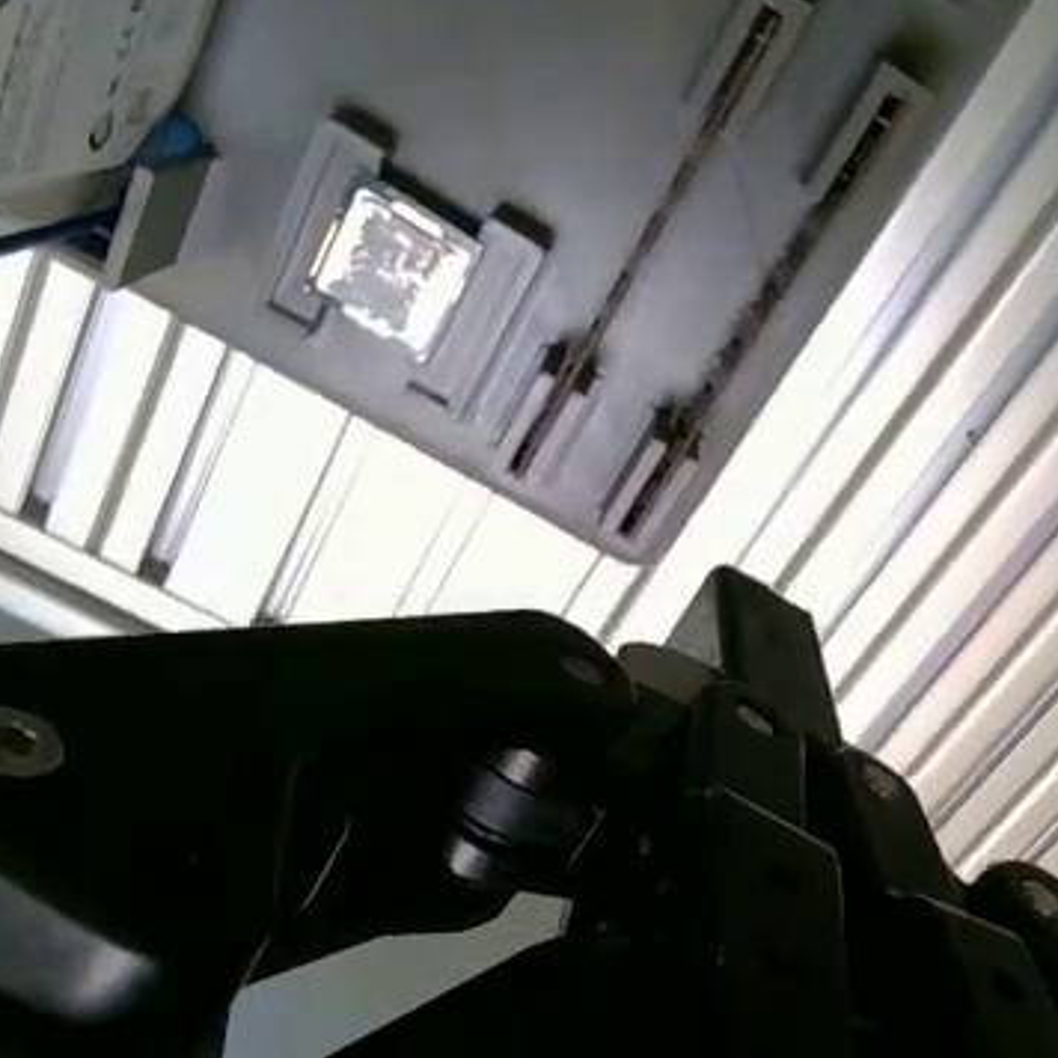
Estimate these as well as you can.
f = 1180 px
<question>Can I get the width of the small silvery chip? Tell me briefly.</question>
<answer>Close to 37 mm.</answer>
